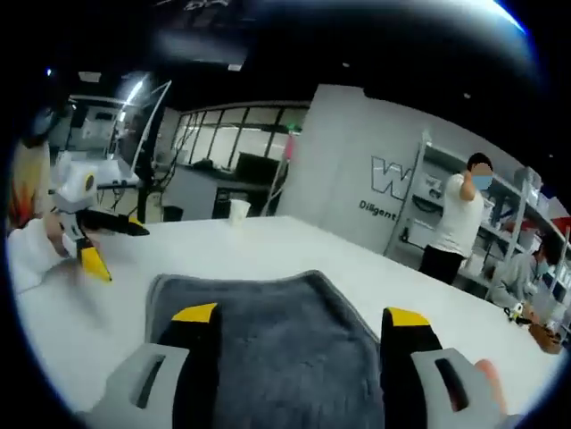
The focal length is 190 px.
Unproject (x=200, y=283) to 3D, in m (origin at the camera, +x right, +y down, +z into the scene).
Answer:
(-0.163, 0.103, 0.278)

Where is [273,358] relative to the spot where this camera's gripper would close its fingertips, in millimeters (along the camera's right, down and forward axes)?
(-40, 114, 62)

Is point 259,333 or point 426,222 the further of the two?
point 426,222

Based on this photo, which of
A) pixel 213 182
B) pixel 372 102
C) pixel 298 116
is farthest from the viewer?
pixel 298 116

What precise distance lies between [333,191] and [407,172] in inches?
44.11

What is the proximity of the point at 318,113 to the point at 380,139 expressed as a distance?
1.003 m

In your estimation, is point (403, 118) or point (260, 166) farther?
point (260, 166)

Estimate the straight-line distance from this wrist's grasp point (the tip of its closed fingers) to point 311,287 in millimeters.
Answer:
255

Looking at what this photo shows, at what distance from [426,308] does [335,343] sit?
38.8 centimetres

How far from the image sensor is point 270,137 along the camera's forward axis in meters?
3.668

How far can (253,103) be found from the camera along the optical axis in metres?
3.646

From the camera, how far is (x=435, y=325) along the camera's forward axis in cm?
33.8

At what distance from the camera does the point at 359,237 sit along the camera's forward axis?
257.5 cm

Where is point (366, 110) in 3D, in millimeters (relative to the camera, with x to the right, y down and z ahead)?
(1043, -1689, 2327)

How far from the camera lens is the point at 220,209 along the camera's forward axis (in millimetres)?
2134

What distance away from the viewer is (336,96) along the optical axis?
237.8cm

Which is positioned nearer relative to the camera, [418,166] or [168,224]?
[168,224]

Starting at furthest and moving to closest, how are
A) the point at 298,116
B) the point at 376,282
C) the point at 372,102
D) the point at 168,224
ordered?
the point at 298,116
the point at 372,102
the point at 376,282
the point at 168,224

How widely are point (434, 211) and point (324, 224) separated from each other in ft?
5.375

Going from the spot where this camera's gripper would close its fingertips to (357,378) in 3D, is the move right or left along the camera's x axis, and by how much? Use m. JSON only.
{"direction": "right", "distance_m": 0.068}

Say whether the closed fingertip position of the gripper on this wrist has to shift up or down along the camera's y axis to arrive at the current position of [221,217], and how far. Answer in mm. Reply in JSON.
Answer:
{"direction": "up", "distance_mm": 121}

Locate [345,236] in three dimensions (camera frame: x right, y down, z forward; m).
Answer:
(0.711, 0.195, 2.669)

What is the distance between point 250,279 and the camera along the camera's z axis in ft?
1.215

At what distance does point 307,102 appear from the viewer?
315.2 centimetres

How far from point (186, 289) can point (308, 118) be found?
2.923m

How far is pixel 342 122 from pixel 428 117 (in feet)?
4.472

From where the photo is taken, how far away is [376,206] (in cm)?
243.8
